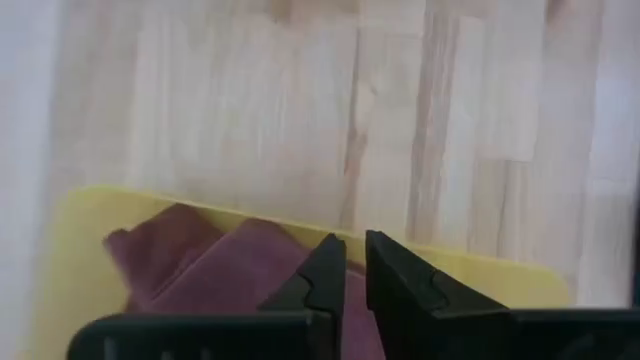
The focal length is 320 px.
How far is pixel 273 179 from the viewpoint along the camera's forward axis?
208mm

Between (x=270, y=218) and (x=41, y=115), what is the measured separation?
14.9 centimetres

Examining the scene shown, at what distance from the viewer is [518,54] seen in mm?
229

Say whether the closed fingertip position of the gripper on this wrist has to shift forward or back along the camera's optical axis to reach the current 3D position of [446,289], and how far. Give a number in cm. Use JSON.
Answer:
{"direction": "back", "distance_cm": 4.4}

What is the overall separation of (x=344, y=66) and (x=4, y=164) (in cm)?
21.4

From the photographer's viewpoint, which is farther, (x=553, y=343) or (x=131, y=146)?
(x=131, y=146)

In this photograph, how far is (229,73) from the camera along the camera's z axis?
0.204 metres

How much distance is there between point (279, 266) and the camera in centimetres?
16.2

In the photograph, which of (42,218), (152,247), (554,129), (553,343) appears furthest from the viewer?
(554,129)

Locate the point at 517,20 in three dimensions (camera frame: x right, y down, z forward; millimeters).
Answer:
(139, -116, 229)

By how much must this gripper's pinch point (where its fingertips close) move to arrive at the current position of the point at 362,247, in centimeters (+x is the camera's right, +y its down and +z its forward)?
(1.6, 2.3, 10.4)

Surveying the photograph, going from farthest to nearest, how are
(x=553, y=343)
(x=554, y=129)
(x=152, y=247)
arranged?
1. (x=554, y=129)
2. (x=152, y=247)
3. (x=553, y=343)

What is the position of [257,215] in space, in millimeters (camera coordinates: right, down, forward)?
(-42, 21, 208)

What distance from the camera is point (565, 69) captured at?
234 millimetres

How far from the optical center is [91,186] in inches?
7.67

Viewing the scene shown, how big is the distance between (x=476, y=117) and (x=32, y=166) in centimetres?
28.5

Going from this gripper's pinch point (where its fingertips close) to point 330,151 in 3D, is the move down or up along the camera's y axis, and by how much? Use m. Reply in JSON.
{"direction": "up", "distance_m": 0.040}

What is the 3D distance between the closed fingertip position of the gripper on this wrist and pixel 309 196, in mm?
104

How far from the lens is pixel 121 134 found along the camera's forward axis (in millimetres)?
197

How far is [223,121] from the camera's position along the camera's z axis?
20.4 centimetres

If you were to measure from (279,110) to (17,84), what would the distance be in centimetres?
15.4

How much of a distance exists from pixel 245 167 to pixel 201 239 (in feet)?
0.172

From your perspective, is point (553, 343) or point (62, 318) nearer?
point (553, 343)

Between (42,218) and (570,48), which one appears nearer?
(42,218)

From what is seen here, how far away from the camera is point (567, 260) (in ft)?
0.771

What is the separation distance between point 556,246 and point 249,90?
0.243 metres

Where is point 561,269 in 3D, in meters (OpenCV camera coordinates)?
(0.175, 0.063, 0.234)
